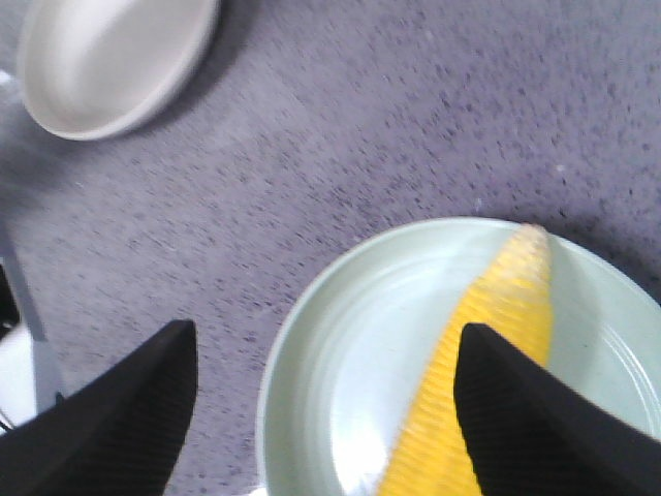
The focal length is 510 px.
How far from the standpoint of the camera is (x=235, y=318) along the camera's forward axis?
0.28 m

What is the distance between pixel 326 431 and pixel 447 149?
149mm

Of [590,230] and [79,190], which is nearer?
[590,230]

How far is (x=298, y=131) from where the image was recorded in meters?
0.30

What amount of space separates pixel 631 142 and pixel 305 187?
0.520 feet

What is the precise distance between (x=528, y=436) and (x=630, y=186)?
17.7cm

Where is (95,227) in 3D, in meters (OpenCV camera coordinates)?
(-0.156, -0.004, 0.345)

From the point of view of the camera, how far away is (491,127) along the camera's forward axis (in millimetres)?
254

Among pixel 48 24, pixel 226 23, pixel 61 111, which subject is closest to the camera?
pixel 226 23

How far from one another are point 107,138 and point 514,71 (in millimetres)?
268

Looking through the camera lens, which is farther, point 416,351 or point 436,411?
point 416,351

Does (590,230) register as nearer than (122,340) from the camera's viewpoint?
Yes

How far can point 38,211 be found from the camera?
0.37 m

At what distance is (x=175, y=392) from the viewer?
0.10 meters

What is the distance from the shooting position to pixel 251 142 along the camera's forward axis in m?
0.31

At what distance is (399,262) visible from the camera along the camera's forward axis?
0.777 ft

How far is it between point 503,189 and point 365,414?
0.406 ft

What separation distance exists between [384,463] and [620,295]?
12.1 centimetres

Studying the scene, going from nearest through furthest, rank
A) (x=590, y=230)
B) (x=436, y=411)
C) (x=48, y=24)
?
(x=436, y=411) < (x=590, y=230) < (x=48, y=24)

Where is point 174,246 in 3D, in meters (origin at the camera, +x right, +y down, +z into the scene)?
(-0.095, 0.008, 0.314)

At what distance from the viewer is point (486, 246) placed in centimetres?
22.0

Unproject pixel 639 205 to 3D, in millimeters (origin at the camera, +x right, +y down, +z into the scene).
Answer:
(131, -12, 219)

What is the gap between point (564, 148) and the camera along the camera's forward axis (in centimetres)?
23.8
